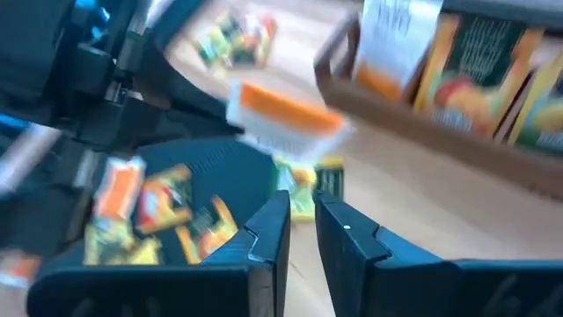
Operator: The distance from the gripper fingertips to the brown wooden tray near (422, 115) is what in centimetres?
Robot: 16.7 centimetres.
